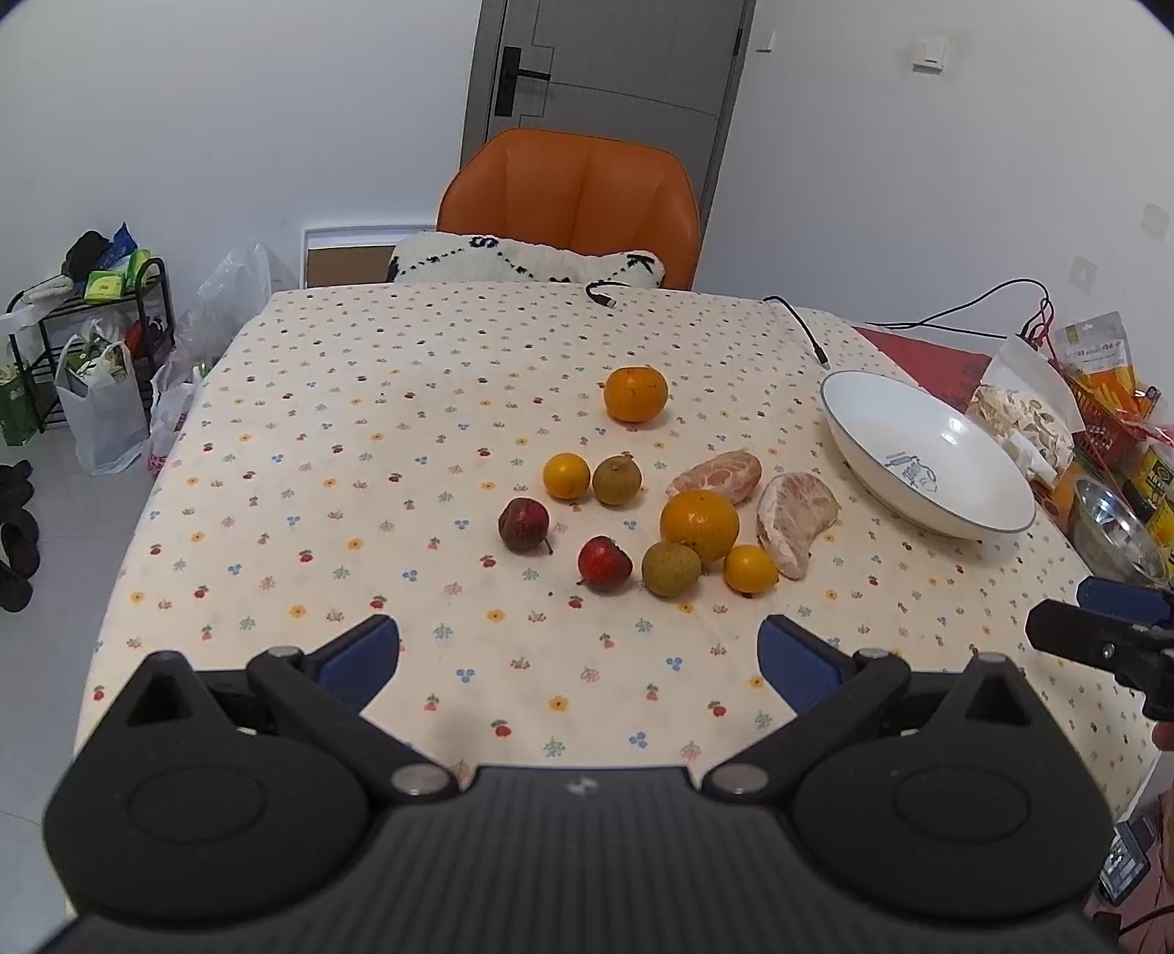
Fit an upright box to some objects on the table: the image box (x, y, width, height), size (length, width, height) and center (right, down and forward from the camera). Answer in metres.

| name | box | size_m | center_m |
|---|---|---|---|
| red cherry | [577, 536, 55, 55] | [0.023, 0.016, 0.021] | [0.007, 0.044, 0.248] |
| orange fruit | [723, 545, 56, 50] | [0.028, 0.017, 0.020] | [0.081, 0.049, 0.261] |

